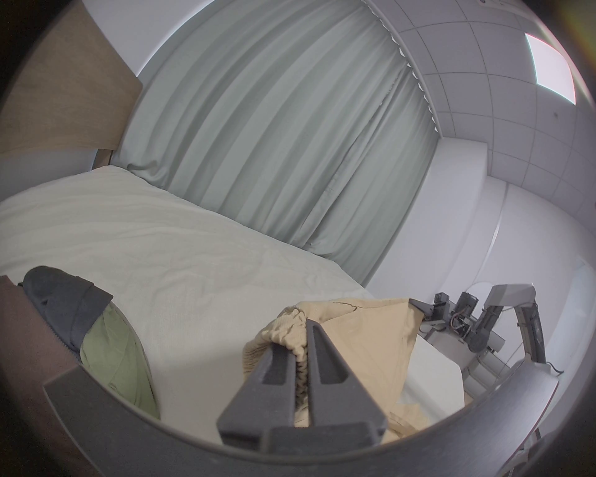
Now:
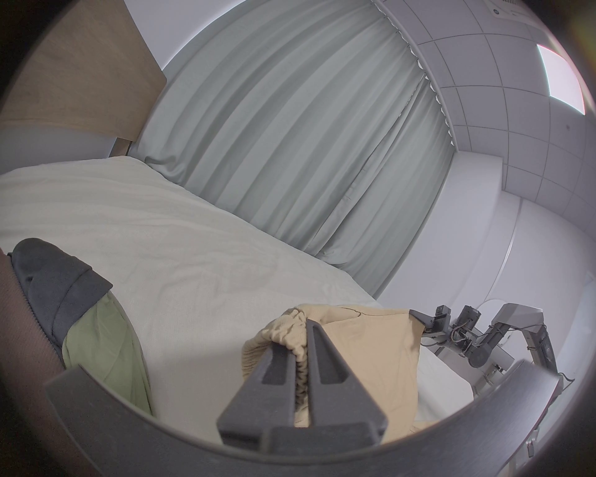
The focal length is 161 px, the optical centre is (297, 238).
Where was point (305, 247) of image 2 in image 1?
[291, 239]
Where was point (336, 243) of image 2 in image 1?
[322, 234]
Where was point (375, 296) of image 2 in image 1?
[364, 284]
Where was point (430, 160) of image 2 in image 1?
[413, 147]
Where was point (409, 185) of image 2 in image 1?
[392, 173]
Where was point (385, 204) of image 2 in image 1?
[368, 193]
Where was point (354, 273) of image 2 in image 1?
[341, 262]
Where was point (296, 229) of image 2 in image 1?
[281, 223]
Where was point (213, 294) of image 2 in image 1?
[200, 294]
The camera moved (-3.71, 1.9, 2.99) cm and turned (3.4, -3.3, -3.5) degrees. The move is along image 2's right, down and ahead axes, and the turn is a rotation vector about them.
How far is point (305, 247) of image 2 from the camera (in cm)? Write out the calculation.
Match in image 1: (291, 239)
Lens distortion: small
Without the rotation = (291, 239) rotated by (-3.4, 3.3, 3.5) degrees = (300, 248)
Disparity in x = 300 - 305 = -5 px, too small to triangulate
Depth by eye ≈ 130.0 cm
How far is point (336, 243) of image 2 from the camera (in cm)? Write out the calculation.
Match in image 1: (322, 234)
Lens distortion: small
Without the rotation = (322, 234) rotated by (-3.4, 3.3, 3.5) degrees = (332, 245)
Disparity in x = 332 - 336 = -4 px, too small to triangulate
Depth by eye ≈ 140.4 cm
